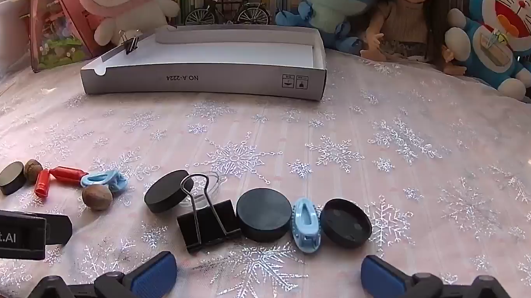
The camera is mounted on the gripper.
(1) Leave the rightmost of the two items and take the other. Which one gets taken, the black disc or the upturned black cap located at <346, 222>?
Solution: the black disc
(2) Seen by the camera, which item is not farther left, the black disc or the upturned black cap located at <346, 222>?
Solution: the upturned black cap
